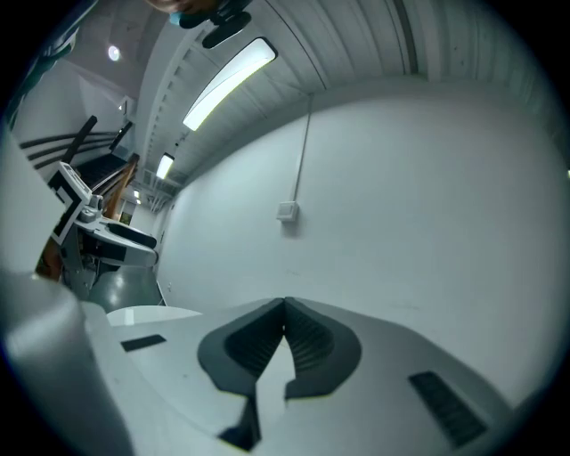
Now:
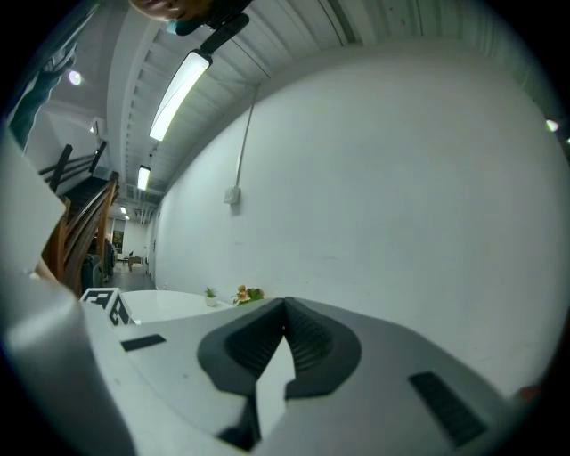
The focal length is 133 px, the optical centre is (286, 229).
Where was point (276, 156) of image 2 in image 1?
[352, 180]
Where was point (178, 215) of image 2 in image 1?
[199, 214]
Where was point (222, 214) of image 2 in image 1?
[270, 230]
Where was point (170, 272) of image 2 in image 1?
[179, 274]
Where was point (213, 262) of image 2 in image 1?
[248, 284]
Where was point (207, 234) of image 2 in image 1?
[243, 249]
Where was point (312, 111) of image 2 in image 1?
[391, 140]
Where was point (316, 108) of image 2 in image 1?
[396, 138]
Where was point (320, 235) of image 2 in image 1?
[406, 282]
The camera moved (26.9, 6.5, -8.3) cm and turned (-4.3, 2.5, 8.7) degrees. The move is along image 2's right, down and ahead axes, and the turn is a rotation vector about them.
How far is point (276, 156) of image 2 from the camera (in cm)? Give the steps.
Same point in image 1: (352, 180)
Lens distortion: too large to triangulate
Depth by eye ≈ 59.6 cm
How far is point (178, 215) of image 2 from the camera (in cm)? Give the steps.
Same point in image 1: (199, 214)
Lens distortion: too large to triangulate
Depth by eye ≈ 142.3 cm
